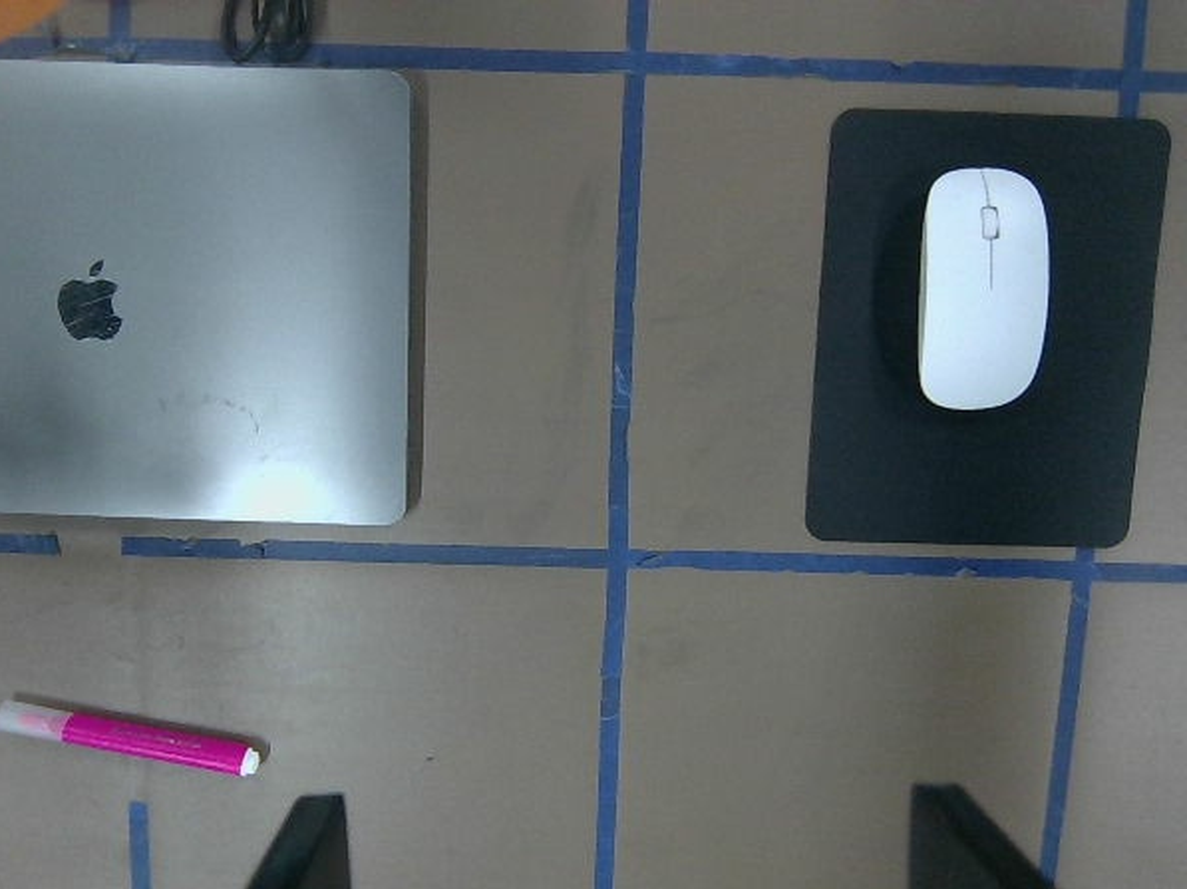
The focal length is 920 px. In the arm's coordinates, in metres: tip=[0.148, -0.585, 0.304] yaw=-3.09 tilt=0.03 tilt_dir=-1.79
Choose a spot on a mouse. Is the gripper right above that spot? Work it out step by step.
Mouse: at (987, 291)
Going straight down, the gripper lands at: (579, 553)
Error right in the image ≈ 0.186 m
Error up in the image ≈ 0.121 m
Image right, in the arm's axes = (cos(yaw), sin(yaw)) = (cos(-3.09), sin(-3.09)) = (-0.999, -0.052)
Image up, in the arm's axes = (-sin(yaw), cos(yaw)) = (0.052, -0.999)
Move = error right × image right + error up × image up = 0.186 × (-0.999, -0.052) + 0.121 × (0.052, -0.999) = (-0.180, -0.131) m
Goal = tip + move = (0.148, -0.585) + (-0.180, -0.131) = (-0.032, -0.716) m
Length of the move = √((-0.180)² + (-0.131)²) = 0.223 m
Lined up (within 0.02 m)? 0.223 ≥ 0.02, so no
